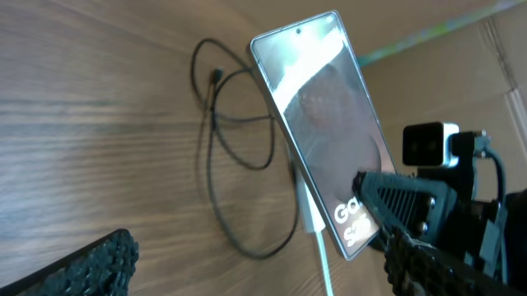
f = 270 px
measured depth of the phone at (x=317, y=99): 0.184 m.
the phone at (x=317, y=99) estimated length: 0.164 m.
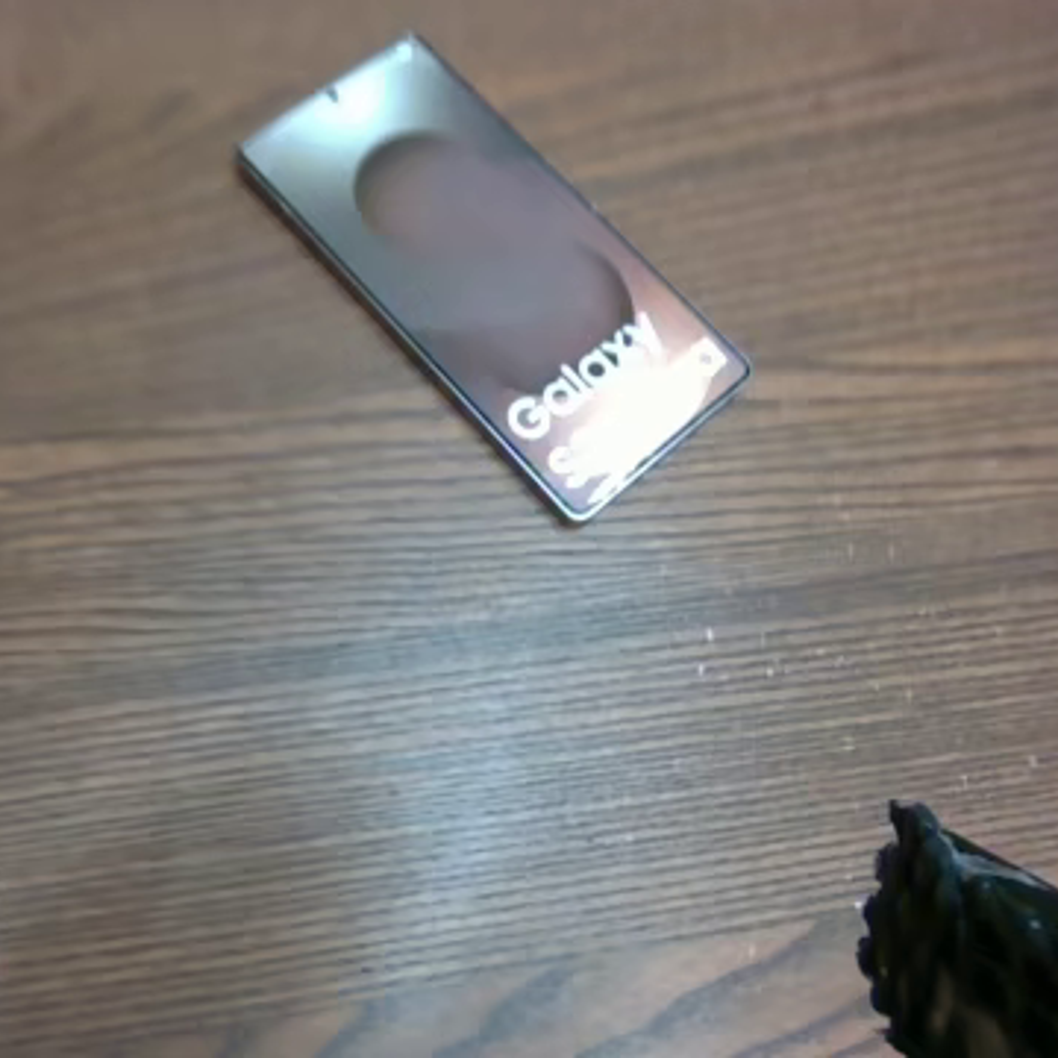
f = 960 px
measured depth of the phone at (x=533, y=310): 0.295 m.
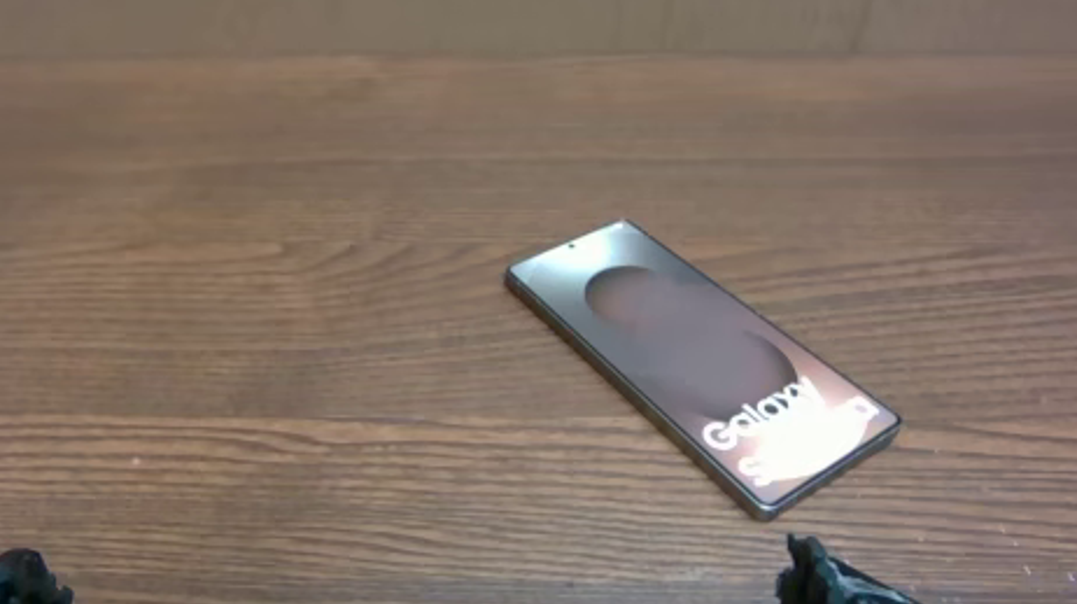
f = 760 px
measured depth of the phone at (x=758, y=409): 0.299 m.
